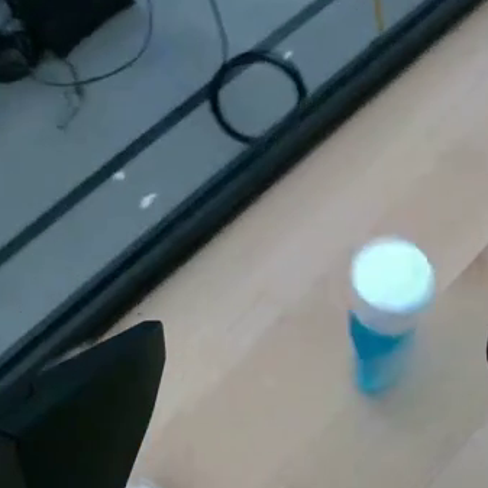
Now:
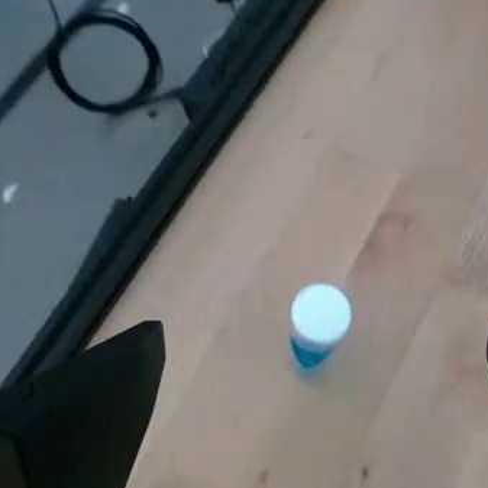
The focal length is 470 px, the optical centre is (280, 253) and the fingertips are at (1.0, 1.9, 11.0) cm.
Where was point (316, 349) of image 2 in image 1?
[385, 332]
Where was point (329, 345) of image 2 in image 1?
[401, 321]
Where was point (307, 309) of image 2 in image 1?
[375, 268]
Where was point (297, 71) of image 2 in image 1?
[434, 70]
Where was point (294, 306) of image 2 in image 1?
[357, 265]
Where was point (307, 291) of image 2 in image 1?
[377, 248]
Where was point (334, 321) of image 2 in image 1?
[405, 288]
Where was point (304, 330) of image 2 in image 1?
[368, 294]
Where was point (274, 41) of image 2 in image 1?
[415, 33]
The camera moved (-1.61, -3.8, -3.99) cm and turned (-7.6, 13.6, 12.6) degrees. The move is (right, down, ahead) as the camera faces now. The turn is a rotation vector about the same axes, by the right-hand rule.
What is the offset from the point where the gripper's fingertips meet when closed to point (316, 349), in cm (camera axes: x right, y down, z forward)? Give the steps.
Match in image 1: (385, 332)
Lens distortion: small
With the camera's turn undone = (385, 332) rotated by (7.6, -13.6, -12.6) degrees = (279, 256)
Parallax in y = 256 - 349 = -93 px
Pixels from centre = 256 - 253 = 3 px
Depth = (focal length * move down - pixels from centre * move ahead) / parallax = (470 * (-3.8) - 3 * (-3.99)) / (-93) = (-1786 - (-11.97)) / (-93) = -1774.03 / (-93) = 19.1 cm
Right of the camera = (x - centre x) * depth / focal length = (316 - 280) * 19.1 / 470 = 1.5 cm
Down from the camera = (y - centre y) * depth / focal length = (349 - 253) * 19.1 / 470 = 3.9 cm
Offset = (right, down, depth) - fingertips = (1.5, 3.9, 19.1) - (1.0, 1.9, 11.0) = (0.5, 2.0, 8.1) cm
Between the fingers? no
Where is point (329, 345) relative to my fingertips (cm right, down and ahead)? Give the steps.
Match in image 1: (401, 321)
Lens distortion: small
With the camera's turn undone = (401, 321) rotated by (7.6, -13.6, -12.6) degrees = (292, 242)
Parallax in y = 242 - 345 = -103 px
Pixels from centre = 242 - 253 = -11 px
Depth = (focal length * move down - pixels from centre * move ahead) / parallax = (470 * (-3.8) - (-11) * (-3.99)) / (-103) = (-1786 - 43.89) / (-103) = -1829.89 / (-103) = 17.8 cm
Right of the camera = (x - centre x) * depth / focal length = (329 - 280) * 17.8 / 470 = 1.9 cm
Down from the camera = (y - centre y) * depth / focal length = (345 - 253) * 17.8 / 470 = 3.5 cm
Offset = (right, down, depth) - fingertips = (1.9, 3.5, 17.8) - (1.0, 1.9, 11.0) = (0.9, 1.6, 6.8) cm
Between the fingers? no
